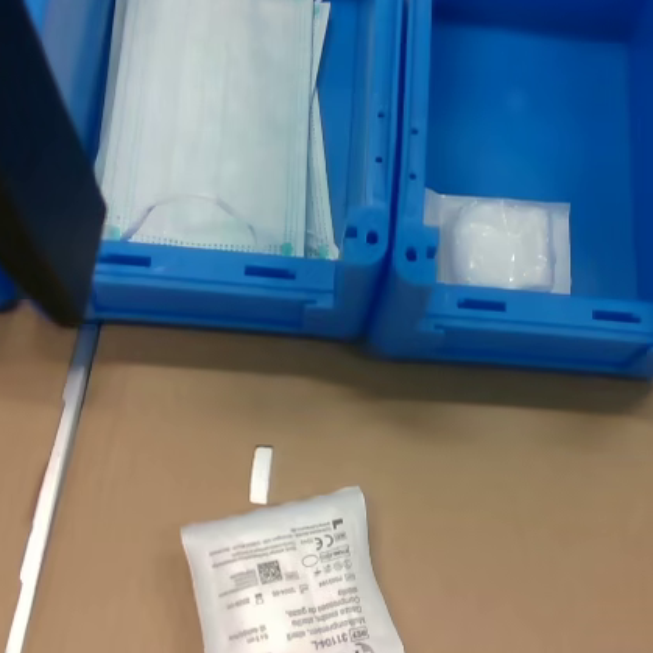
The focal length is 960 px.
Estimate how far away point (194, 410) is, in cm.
43.3
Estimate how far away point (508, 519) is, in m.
0.43
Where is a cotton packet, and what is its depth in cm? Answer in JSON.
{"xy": [296, 594], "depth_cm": 36.7}
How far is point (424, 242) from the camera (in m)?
0.36
